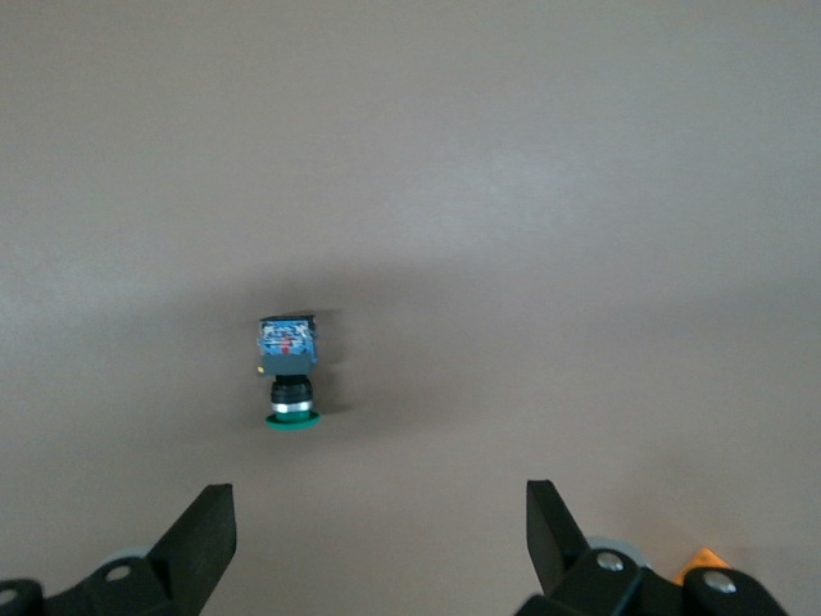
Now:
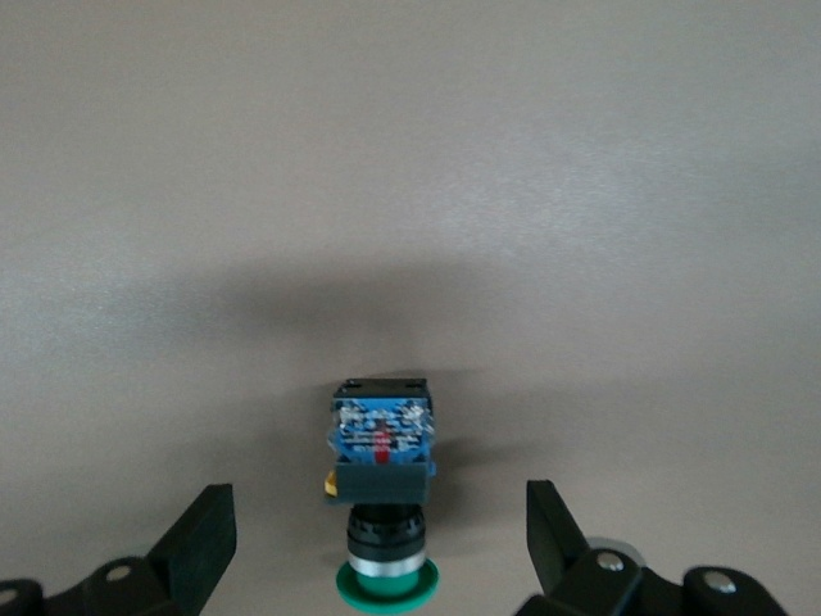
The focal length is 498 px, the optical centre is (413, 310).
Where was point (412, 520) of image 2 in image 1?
[303, 384]
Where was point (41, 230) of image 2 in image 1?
[100, 234]
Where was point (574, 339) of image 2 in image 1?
[392, 290]
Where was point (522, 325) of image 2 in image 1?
[365, 283]
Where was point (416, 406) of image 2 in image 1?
[302, 325]
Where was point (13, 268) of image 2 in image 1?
[84, 255]
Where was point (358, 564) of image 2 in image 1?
[276, 406]
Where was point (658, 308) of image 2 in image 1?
[436, 273]
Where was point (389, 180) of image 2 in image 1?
[291, 206]
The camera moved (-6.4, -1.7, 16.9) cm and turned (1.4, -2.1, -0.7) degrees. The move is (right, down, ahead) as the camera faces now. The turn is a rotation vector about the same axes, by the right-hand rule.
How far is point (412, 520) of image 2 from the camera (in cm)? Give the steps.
Match in image 1: (303, 384)
Lens distortion: small
Corrected for the turn = (303, 384) rotated by (-1.4, 2.1, 0.7) degrees = (321, 395)
Shift in y = 395 - 520 = -125 px
Pixels from centre = 395 - 310 = 85 px
Depth = (focal length * move down - pixels from centre * move ahead) / shift = (498 * (-1.7) - 85 * 16.9) / (-125) = (-846.6 - 1436.5) / (-125) = -2283.1 / (-125) = 18.3 cm
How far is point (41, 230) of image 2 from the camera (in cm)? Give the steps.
Match in image 1: (100, 234)
Lens distortion: small
Corrected for the turn = (100, 234) rotated by (-1.4, 2.1, 0.7) degrees = (127, 244)
Shift in x = 127 - 41 = 86 px
Pixels from centre = 127 - 413 = -286 px
Depth = (focal length * move right - pixels from centre * move ahead) / shift = (498 * (-6.4) - (-286) * 16.9) / 86 = (-3187.2 - (-4833.4)) / 86 = 1646.2 / 86 = 19.1 cm
